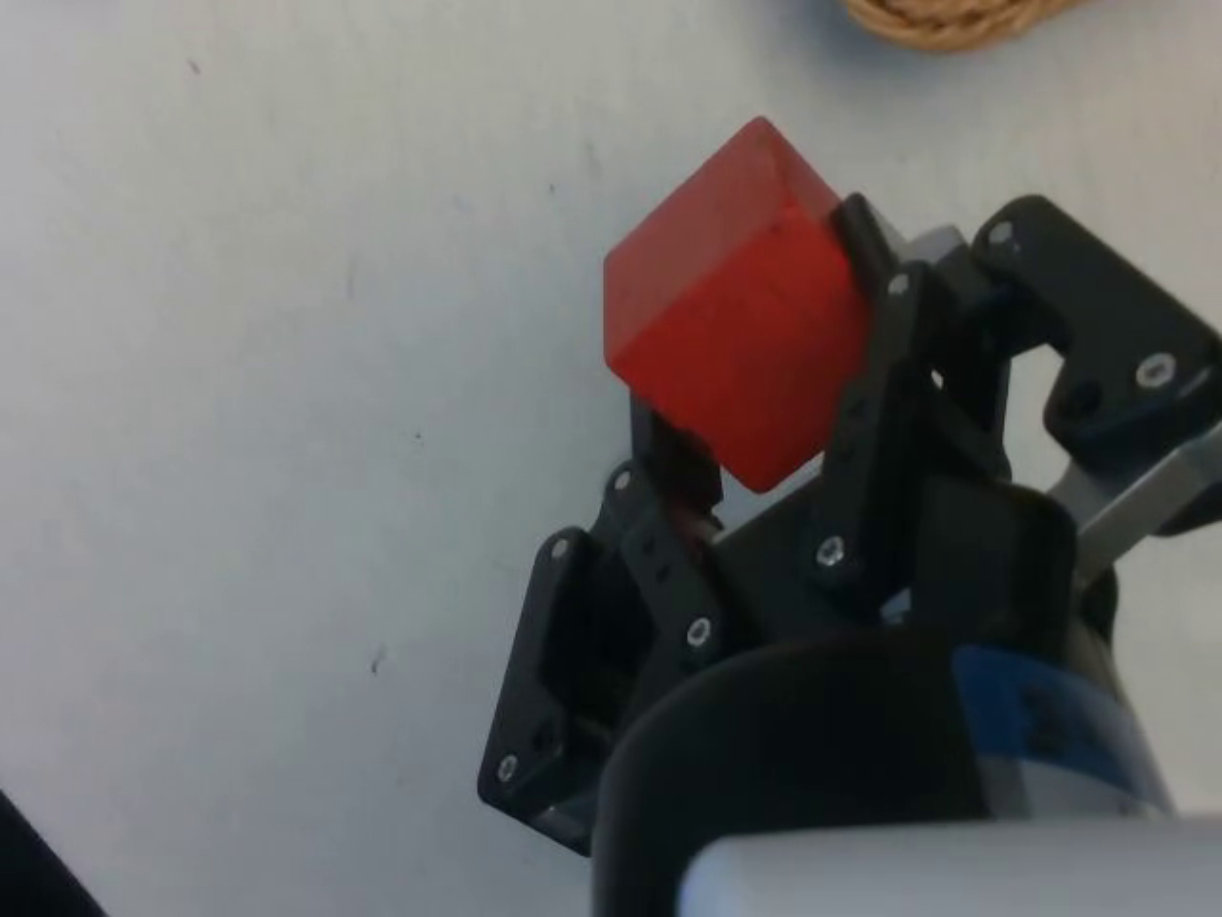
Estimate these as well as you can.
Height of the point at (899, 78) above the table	0 millimeters
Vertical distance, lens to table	381 millimeters
